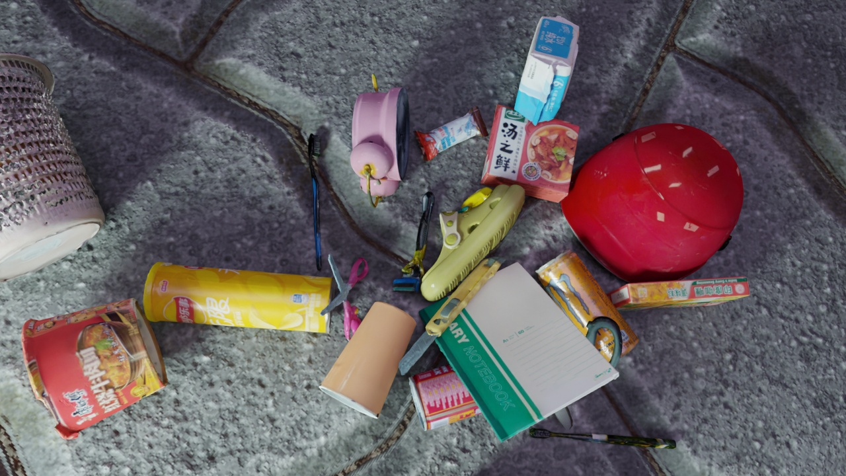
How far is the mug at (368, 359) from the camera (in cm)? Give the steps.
Edges: (396, 307), (346, 405)
Physical span across the view ≈ 13.2 cm
Apparent span = √((396 - 346)² + (405 - 307)²) = 110 px
Focal length ≈ 610 px
Distance from the camera = focal length · physical span / apparent span = 610 · 13.2 / 110 = 73.2 cm
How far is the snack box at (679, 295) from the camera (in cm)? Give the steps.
Edges: (609, 298), (750, 289)
Physical span across the view ≈ 18.0 cm
Apparent span = √((750 - 609)² + (298 - 289)²) = 141 px
Distance from the camera = focal length · physical span / apparent span = 610 · 18.0 / 141 = 77.9 cm
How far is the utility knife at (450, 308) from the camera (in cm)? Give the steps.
Edges: (495, 258), (398, 368)
Physical span across the view ≈ 18.2 cm
Apparent span = √((495 - 398)² + (368 - 258)²) = 147 px
Distance from the camera = focal length · physical span / apparent span = 610 · 18.2 / 147 = 75.5 cm
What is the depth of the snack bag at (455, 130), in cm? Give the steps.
Edges: (420, 146), (483, 120)
Physical span across the view ≈ 9.4 cm
Apparent span = √((483 - 420)² + (146 - 120)²) = 68 px
Distance from the camera = focal length · physical span / apparent span = 610 · 9.4 / 68 = 84.3 cm
